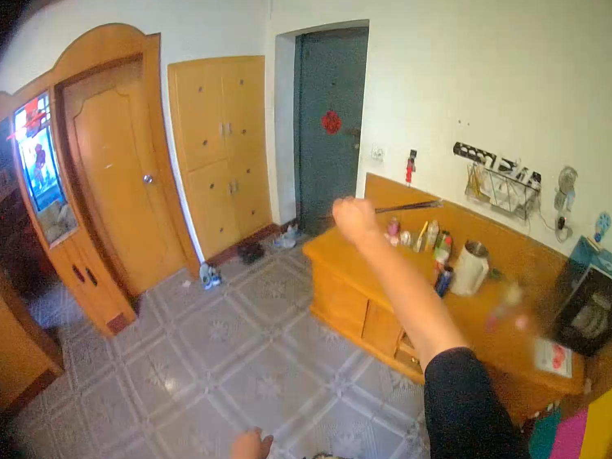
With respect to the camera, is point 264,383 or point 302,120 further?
point 302,120

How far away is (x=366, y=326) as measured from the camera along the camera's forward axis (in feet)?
4.769

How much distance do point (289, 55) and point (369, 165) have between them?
47.17 inches

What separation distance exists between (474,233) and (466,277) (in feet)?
0.823

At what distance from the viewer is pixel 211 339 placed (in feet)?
5.327

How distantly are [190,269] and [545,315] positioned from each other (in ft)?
8.391

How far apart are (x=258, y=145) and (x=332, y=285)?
1349mm

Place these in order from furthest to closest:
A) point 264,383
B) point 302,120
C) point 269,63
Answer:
1. point 302,120
2. point 269,63
3. point 264,383

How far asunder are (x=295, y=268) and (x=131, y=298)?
156.6cm

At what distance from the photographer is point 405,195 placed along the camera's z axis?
132.0 centimetres

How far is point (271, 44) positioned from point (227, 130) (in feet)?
2.616

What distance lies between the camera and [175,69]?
1287 millimetres

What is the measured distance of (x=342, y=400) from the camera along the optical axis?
1.250m

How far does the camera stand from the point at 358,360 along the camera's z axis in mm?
1456

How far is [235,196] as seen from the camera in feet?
6.881

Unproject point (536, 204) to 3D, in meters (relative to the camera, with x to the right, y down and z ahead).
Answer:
(1.087, -0.136, 0.818)

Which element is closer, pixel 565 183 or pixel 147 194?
pixel 565 183

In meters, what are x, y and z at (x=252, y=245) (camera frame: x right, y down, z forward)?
(-0.511, 0.150, 2.368)

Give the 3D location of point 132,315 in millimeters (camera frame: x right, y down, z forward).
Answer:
(-1519, 697, 1687)

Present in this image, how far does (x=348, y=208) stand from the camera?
1.531 feet

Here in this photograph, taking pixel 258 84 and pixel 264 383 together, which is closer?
pixel 264 383

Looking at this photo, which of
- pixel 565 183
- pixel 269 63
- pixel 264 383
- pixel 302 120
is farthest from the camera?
pixel 302 120

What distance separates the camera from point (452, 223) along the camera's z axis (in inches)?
46.41
